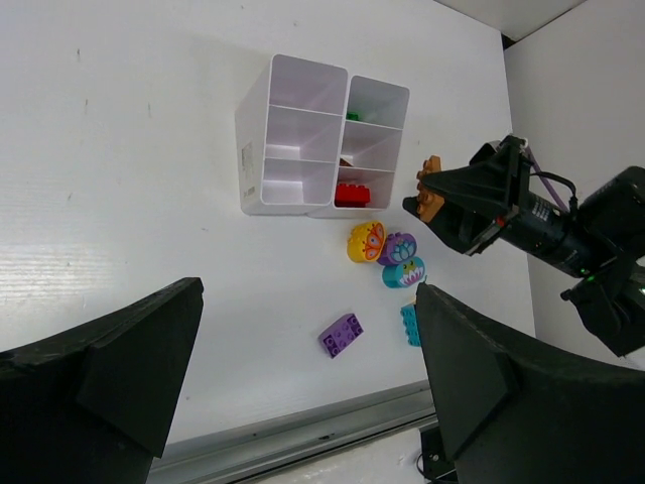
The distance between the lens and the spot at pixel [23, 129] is 39.4 centimetres.
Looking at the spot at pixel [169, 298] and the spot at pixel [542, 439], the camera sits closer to the spot at pixel [542, 439].
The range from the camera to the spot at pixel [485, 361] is 8.5 centimetres.
